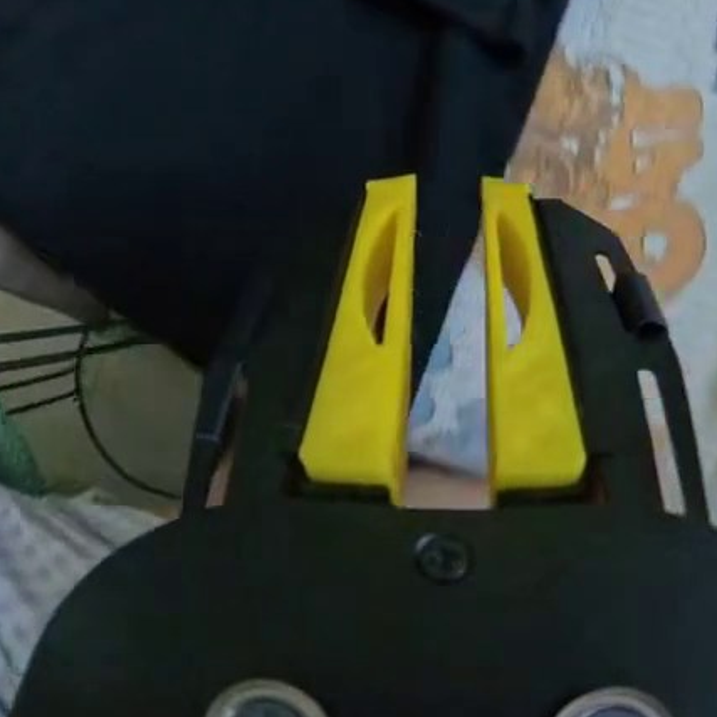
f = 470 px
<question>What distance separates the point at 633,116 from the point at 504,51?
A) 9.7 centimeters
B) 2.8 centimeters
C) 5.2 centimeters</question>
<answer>A</answer>
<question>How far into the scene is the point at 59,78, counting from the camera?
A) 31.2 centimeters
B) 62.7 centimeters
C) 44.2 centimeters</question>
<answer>A</answer>
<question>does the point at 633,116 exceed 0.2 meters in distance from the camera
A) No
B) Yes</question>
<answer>B</answer>
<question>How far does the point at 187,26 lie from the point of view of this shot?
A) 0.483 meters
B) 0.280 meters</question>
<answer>B</answer>
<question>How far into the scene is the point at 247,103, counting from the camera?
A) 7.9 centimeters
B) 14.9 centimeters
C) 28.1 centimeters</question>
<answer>C</answer>
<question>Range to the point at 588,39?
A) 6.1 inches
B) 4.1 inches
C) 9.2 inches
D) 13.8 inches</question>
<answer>C</answer>
